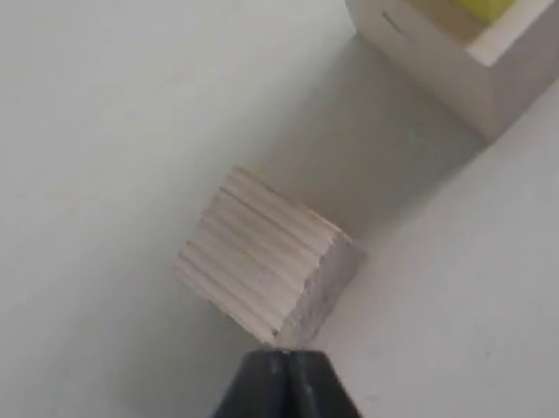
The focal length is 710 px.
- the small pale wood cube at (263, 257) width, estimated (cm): 6.5
